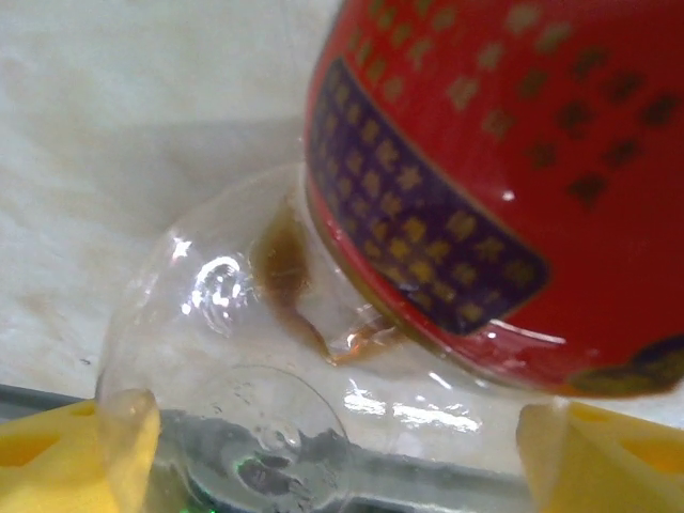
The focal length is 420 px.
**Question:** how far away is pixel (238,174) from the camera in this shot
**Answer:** 0.095 m

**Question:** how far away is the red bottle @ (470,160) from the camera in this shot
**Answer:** 0.062 m

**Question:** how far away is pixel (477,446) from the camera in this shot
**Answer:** 0.144 m

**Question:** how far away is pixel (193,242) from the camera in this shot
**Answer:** 0.110 m

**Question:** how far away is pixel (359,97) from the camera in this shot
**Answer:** 0.068 m

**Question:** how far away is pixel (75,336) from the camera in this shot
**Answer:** 0.158 m

